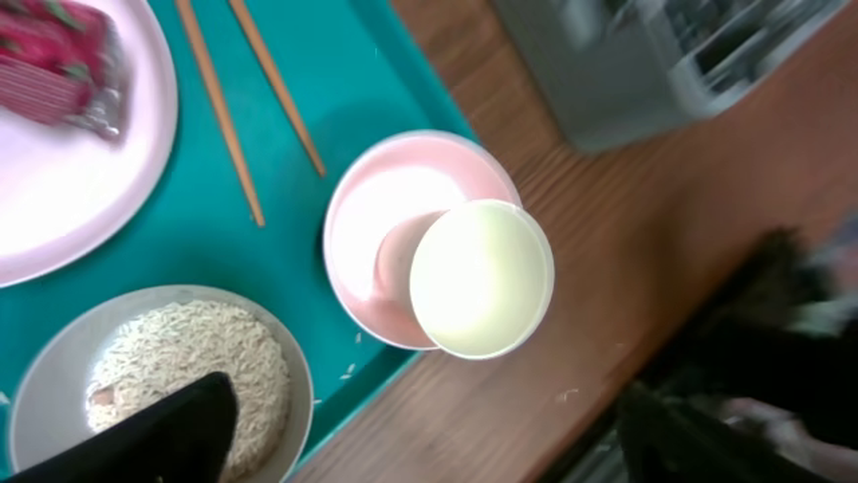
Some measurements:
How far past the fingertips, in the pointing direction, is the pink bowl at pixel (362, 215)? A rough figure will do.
15 centimetres more.
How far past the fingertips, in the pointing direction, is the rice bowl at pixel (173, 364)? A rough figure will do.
10 centimetres more.
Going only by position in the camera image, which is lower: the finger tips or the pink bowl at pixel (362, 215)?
The finger tips are lower in the camera image.
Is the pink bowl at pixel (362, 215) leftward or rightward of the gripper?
From what I can see, left.
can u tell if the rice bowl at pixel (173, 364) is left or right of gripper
I'm going with left.
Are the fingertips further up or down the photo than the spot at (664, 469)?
The fingertips are further up in the photo.
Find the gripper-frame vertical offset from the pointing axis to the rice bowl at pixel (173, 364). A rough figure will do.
Go 8 centimetres down.
